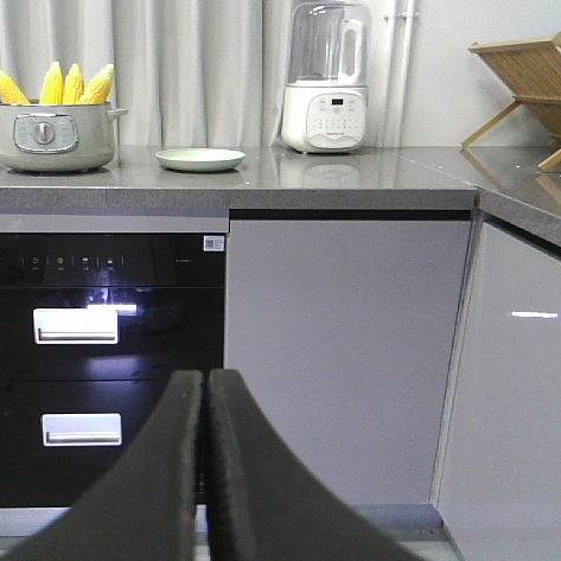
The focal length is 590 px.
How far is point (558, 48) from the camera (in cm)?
115.6
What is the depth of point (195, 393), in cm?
7.5
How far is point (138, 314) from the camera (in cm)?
115.8
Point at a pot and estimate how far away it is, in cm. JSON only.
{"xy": [37, 136], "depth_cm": 116.9}
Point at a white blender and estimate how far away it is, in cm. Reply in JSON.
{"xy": [324, 91], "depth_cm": 143.6}
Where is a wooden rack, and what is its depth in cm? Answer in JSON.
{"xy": [543, 70], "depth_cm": 129.5}
